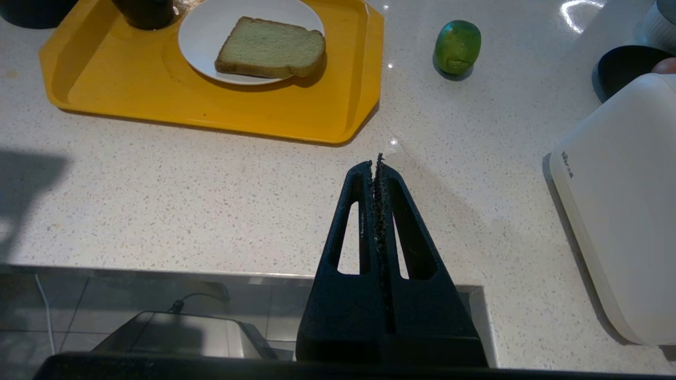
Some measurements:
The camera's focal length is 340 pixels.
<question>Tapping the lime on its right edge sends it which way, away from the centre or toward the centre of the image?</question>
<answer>toward the centre</answer>
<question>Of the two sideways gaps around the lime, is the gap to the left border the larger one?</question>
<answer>yes</answer>
